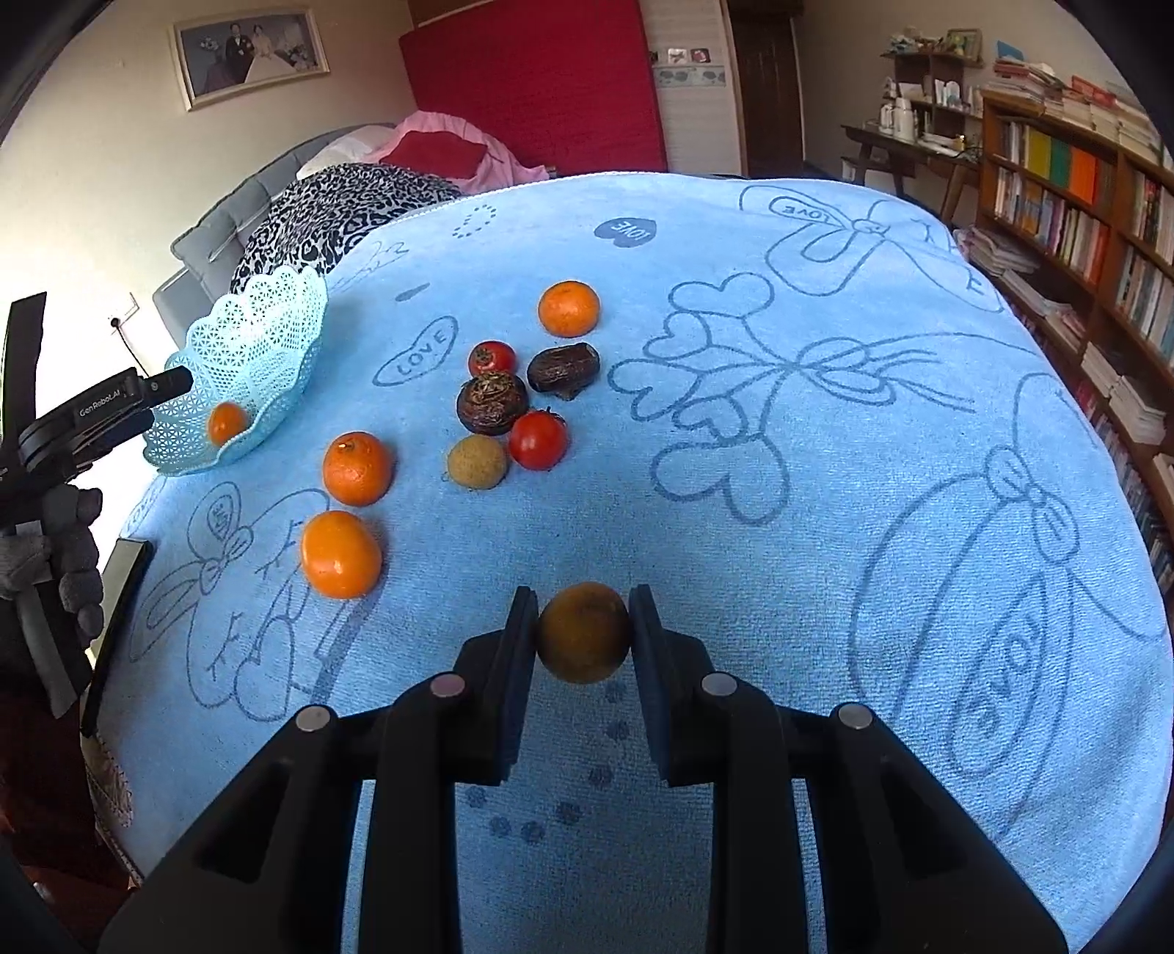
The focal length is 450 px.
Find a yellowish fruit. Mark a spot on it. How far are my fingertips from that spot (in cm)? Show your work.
Where the fingertips would meet: at (586, 608), depth ≈ 12.9 cm
Yellowish fruit: at (478, 461), depth ≈ 20.0 cm
Ahead = object depth − fingertip depth = 20.0 − 12.9 = 7.1 cm
Right of the fingertips ≈ -4.8 cm
Down from the fingertips ≈ -4.6 cm
Straight-line distance = √(ahead² + right² + down²) = √(7.1² + (-4.8)² + (-4.6)²) = 9.7 cm
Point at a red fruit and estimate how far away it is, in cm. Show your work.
Pixel: (540, 439)
Opposite edges: (524, 468), (552, 412)
Apparent size = √((552 − 524)² + (468 − 412)²) = 63 px
Real size ≈ 2.9 cm
Depth = focal length × real size ÷ apparent size = 450 × 2.9 ÷ 63 = 20.7 cm
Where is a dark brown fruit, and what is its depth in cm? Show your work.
Pixel: (495, 398)
Opposite edges: (456, 403), (528, 403)
Apparent size = 528 − 456 = 72 px
Real size ≈ 3.9 cm
Depth = focal length × real size ÷ apparent size = 450 × 3.9 ÷ 72 = 24.4 cm
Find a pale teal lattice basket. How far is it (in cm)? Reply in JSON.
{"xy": [250, 356], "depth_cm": 35.5}
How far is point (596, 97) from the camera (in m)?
2.34
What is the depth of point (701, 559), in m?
0.17
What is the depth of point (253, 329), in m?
0.35
